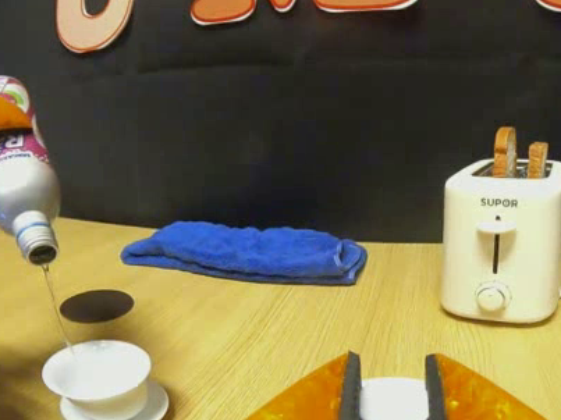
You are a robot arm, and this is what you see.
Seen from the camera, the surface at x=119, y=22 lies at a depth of 74.4 centimetres.
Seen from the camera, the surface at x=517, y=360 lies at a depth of 32.1 centimetres.
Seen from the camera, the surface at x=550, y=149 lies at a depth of 50.6 centimetres.
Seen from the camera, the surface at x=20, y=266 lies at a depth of 65.0 centimetres.
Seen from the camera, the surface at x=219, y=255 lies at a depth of 61.4 centimetres.
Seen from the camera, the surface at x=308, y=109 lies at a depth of 64.3 centimetres.
